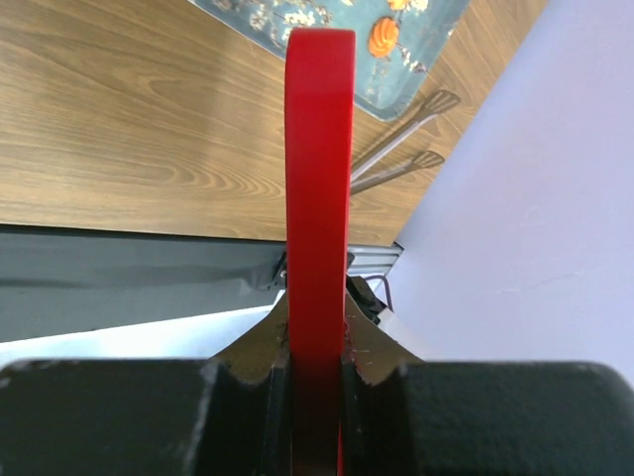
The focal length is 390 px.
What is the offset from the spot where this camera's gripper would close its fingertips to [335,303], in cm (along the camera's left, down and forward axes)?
(-0.5, -0.4, -6.8)

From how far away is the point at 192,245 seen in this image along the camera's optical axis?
0.445 meters

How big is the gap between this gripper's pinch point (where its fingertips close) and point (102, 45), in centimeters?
24.9

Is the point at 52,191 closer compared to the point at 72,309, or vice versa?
the point at 52,191

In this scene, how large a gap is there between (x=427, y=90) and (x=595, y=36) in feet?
1.242

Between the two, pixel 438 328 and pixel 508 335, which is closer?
pixel 508 335

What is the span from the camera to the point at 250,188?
0.457 m

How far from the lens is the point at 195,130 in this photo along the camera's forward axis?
364 millimetres

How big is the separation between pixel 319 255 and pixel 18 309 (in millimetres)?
387

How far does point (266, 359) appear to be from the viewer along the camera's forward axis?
0.257 feet

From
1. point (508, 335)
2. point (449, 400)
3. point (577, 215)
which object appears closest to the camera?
point (449, 400)

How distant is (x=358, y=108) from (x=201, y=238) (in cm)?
25.6

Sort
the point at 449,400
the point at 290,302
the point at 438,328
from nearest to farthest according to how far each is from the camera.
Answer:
the point at 449,400
the point at 290,302
the point at 438,328

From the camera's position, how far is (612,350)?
2.214 ft

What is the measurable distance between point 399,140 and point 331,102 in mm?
564

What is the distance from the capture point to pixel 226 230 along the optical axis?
471mm

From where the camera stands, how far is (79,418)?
3.1cm

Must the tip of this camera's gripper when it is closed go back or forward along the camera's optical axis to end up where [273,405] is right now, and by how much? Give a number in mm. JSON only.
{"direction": "back", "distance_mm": 76}

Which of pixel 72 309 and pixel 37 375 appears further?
pixel 72 309

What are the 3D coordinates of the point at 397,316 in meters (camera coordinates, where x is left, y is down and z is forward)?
(-0.184, 0.187, 0.923)

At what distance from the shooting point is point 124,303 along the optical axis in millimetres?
425

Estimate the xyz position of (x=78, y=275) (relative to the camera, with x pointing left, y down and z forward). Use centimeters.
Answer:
(23.0, 3.6, 36.6)

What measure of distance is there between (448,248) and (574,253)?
234 mm

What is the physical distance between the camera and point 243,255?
0.519 meters

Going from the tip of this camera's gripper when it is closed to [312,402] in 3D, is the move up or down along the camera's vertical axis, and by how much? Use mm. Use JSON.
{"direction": "down", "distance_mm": 20}

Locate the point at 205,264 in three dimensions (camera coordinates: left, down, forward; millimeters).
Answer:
(141, 32, 478)

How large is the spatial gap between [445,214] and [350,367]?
0.825 metres
